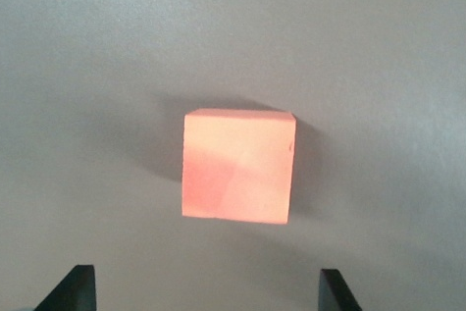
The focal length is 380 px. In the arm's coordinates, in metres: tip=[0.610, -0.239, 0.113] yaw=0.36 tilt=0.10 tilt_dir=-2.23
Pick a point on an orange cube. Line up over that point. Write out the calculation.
Orange cube: at (238, 166)
Going straight down, the gripper lands at: (230, 205)
Error right in the picture ≈ 0.010 m
Error up in the picture ≈ 0.042 m
Picture right, in the arm's axes = (cos(yaw), sin(yaw)) = (cos(0.36), sin(0.36)) = (0.936, 0.352)
Picture up, in the arm's axes = (-sin(yaw), cos(yaw)) = (-0.352, 0.936)
Move = error right * picture right + error up * picture up = 0.010 * (0.936, 0.352) + 0.042 * (-0.352, 0.936) = (-0.005, 0.043) m
Target = tip + move = (0.610, -0.239) + (-0.005, 0.043) = (0.605, -0.196) m
Distance to move = sqrt((-0.005)^2 + 0.043^2) = 0.043 m
Lined up before moving (within 0.02 m)? 0.043 >= 0.02, so no
